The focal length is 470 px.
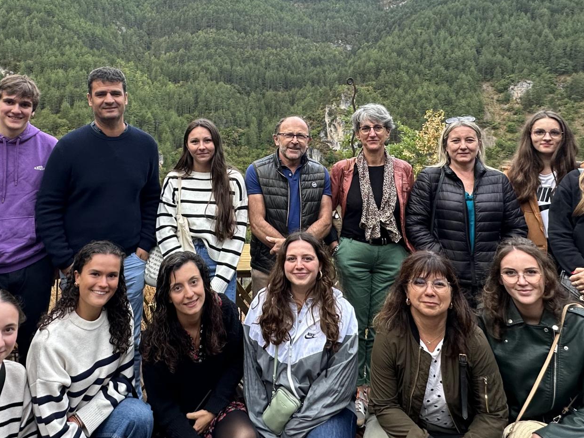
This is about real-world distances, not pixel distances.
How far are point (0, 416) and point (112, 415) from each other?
0.51 m

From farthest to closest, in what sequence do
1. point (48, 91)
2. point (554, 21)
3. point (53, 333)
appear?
point (554, 21), point (48, 91), point (53, 333)

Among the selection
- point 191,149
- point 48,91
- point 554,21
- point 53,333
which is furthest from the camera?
point 554,21

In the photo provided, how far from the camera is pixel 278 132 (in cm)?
324

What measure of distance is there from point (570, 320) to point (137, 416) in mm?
2088

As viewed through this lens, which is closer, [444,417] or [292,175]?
[444,417]

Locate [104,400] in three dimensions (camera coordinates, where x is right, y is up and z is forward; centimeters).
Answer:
(-94, -91, 230)

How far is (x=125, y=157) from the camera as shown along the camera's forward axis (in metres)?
2.80

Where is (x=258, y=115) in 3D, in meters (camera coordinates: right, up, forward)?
(-5.40, 16.20, 73.75)

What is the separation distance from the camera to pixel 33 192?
2661 millimetres

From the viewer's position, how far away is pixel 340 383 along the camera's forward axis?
96.3 inches

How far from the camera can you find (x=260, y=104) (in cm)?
7619

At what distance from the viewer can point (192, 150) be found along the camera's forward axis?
299 centimetres

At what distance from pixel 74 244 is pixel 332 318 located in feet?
5.01

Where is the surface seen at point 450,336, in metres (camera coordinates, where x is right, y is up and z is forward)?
(0.74, -0.55, 2.30)

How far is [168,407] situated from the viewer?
2.42m

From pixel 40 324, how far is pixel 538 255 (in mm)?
2430

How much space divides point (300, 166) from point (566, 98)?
76226mm

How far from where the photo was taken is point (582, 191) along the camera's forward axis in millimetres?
2720

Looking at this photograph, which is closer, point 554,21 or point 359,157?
point 359,157

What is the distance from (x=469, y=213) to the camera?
3.04m

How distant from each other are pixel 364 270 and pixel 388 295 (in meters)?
0.77

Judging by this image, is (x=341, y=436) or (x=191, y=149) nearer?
(x=341, y=436)
